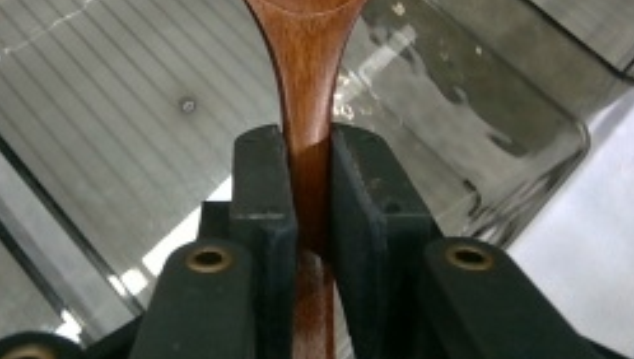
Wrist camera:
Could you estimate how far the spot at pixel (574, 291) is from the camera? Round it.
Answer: 27 centimeters
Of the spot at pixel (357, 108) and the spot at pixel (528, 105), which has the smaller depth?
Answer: the spot at pixel (528, 105)
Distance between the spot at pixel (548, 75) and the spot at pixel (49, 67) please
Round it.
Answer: 22 centimeters
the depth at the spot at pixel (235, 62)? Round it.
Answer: 27 centimeters
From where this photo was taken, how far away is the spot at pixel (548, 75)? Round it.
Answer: 23 centimeters
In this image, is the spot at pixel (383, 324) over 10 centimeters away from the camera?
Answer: no
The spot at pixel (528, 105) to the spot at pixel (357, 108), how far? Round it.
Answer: 8 centimeters
